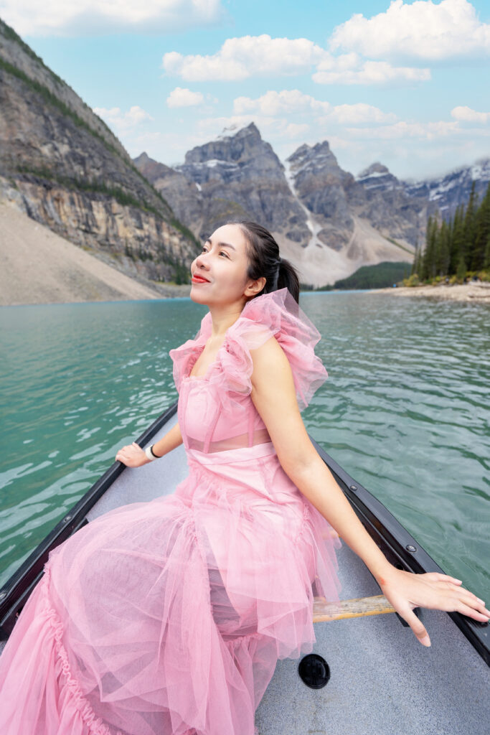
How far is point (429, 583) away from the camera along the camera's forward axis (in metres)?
1.30

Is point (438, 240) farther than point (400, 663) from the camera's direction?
Yes

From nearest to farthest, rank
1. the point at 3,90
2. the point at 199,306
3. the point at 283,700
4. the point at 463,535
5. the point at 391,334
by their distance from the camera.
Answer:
the point at 283,700, the point at 463,535, the point at 391,334, the point at 199,306, the point at 3,90

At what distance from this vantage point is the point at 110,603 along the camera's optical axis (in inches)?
47.4

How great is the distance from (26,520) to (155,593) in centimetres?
361

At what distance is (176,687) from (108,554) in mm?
491

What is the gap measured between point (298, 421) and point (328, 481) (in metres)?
0.26

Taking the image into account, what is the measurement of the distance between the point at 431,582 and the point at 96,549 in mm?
1233

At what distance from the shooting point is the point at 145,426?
21.4 ft

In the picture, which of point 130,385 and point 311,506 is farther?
point 130,385

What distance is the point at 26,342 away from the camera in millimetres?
16578

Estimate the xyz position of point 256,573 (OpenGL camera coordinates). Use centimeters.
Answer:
(4, -75, -129)

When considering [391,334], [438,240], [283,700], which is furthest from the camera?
[438,240]

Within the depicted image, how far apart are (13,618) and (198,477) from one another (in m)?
1.13

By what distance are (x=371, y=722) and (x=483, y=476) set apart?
3.74 meters

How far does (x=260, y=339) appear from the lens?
1.42 metres

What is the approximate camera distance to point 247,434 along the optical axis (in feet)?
4.90

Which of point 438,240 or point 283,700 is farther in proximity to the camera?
point 438,240

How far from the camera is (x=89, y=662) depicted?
1.14 m

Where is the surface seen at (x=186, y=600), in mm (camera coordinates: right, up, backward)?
(-204, -807, -1231)

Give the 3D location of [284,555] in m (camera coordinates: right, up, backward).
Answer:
(0.15, -0.70, -1.33)

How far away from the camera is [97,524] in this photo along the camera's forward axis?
1423mm

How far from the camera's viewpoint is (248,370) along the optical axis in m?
1.38
